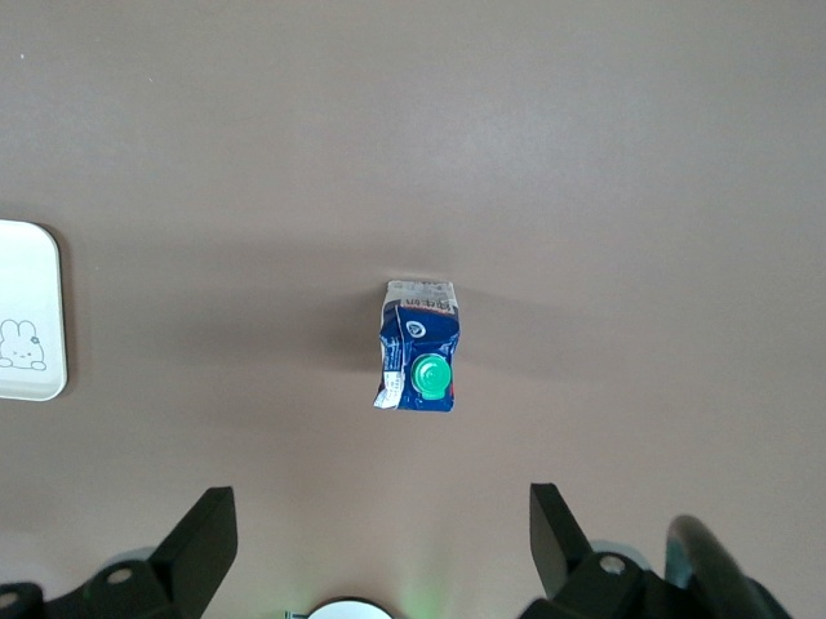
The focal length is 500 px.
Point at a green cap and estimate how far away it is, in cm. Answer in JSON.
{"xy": [431, 377], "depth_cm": 40.0}
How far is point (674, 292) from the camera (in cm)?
58.3
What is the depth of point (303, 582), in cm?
68.5
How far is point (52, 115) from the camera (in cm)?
54.2
